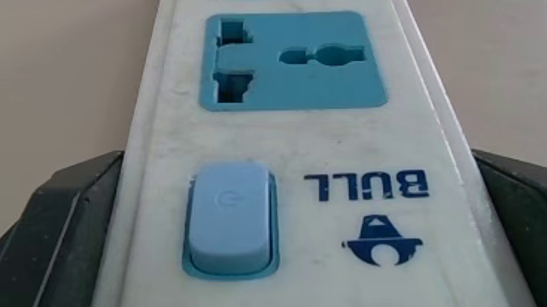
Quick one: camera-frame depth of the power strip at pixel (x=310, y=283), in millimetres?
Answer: 73 millimetres
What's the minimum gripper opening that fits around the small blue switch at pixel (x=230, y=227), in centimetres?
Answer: 1.1 centimetres
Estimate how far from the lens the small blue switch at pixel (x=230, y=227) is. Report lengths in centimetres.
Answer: 7.7 centimetres
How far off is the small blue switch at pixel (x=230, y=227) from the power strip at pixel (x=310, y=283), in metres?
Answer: 0.013 metres
